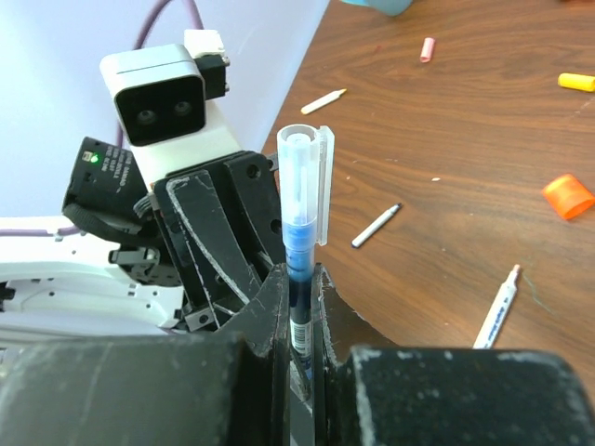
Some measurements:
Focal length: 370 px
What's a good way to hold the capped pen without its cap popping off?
Grip it by the barrel, gently.

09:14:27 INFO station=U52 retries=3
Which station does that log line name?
Station U52.

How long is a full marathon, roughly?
About 42.2 kilometres.

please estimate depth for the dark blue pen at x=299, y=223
109 millimetres.

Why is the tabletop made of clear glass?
It isn't clear glass; the tabletop is brown with a wood-grain look.

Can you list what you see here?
I see a pen upright in a dark gripper, another black and white robot arm with a two-lens device, several markers or crayons, an orange object, and part of a teal object on a brown table.

